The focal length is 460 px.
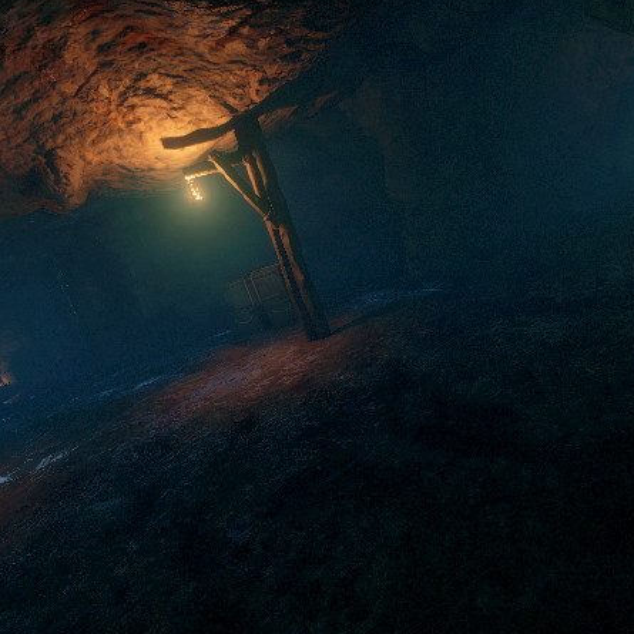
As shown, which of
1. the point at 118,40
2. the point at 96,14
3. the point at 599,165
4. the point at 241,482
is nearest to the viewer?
the point at 241,482

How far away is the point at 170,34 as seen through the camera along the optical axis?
6.22m

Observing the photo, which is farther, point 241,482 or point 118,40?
point 118,40

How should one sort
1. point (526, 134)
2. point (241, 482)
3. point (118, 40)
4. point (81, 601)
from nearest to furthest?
point (81, 601)
point (241, 482)
point (118, 40)
point (526, 134)

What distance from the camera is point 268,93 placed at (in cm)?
865

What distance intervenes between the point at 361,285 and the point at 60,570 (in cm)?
1253

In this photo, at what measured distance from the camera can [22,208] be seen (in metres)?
9.54

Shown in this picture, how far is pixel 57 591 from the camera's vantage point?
3832 millimetres

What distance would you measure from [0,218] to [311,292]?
6678 millimetres

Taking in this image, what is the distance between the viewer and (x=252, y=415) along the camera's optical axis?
6957mm

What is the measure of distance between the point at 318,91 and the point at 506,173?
591 cm

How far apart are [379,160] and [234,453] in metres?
10.5

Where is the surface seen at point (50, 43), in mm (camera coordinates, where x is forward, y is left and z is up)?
(5916, 3337, 3362)

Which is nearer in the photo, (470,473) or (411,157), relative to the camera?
(470,473)

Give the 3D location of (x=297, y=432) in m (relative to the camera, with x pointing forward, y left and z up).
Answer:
(5.54, 0.26, -1.46)

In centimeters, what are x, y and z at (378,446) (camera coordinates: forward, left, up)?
(473, -64, -139)

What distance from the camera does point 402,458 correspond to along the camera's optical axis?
4327 millimetres

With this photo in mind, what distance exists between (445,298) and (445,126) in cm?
478

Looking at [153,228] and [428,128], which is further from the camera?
[153,228]

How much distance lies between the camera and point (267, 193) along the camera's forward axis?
31.8ft

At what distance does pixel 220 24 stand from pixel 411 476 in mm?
5459

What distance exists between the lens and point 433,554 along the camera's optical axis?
2.93 metres

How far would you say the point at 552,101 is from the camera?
1381 cm
